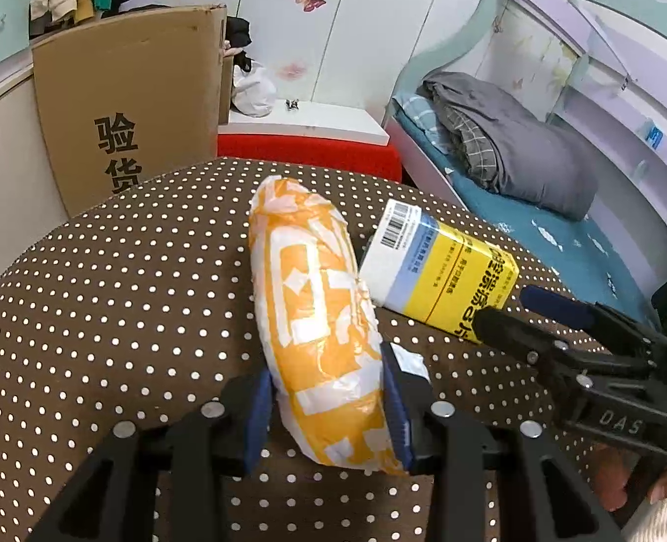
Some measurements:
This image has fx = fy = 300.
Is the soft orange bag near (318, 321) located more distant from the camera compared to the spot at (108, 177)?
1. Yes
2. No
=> 2
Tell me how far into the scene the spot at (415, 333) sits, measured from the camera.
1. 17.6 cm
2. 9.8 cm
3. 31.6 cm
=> 1
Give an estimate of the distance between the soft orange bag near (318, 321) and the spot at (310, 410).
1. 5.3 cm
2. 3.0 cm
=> 2
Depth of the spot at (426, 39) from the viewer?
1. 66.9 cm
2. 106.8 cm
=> 2
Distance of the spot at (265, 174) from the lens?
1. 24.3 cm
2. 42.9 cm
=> 1
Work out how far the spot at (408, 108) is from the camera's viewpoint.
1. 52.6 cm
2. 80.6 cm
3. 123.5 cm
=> 3
